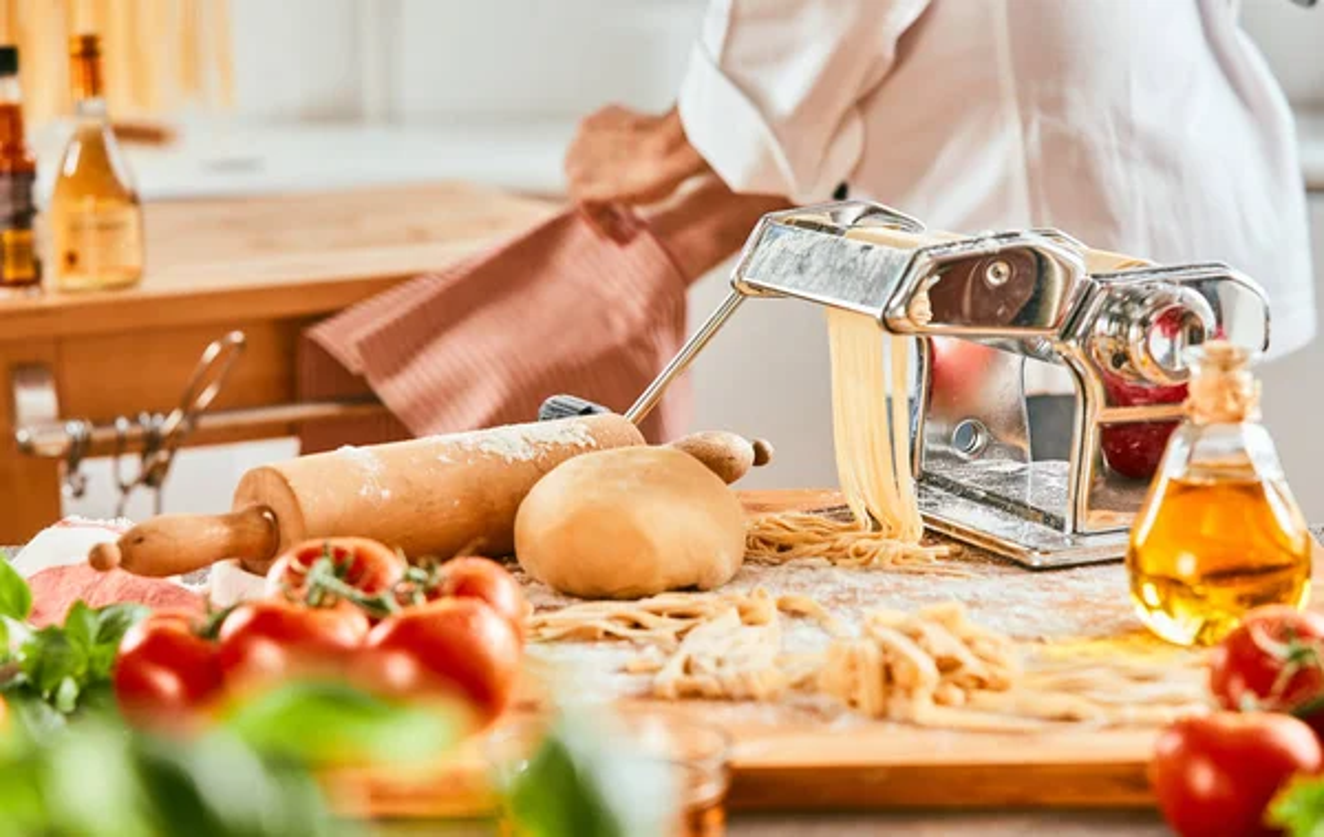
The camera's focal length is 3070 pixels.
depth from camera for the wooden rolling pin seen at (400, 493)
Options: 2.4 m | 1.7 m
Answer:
1.7 m
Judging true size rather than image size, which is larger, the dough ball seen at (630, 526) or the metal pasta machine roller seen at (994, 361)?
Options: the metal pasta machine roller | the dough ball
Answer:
the metal pasta machine roller
